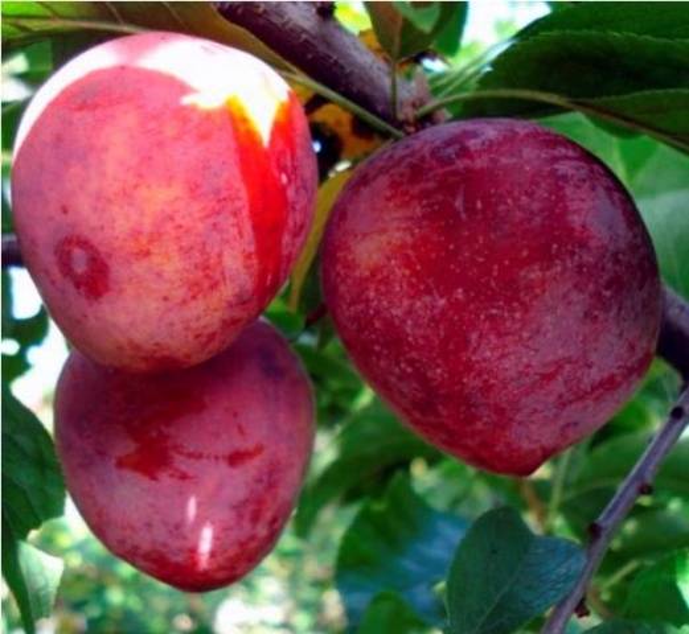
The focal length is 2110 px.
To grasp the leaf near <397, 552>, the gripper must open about thirty-four millimetres.
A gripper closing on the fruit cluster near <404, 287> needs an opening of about ninety-nine millimetres.
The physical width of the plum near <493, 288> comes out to fifty-six millimetres.
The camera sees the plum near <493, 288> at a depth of three hundred thirty-two millimetres.
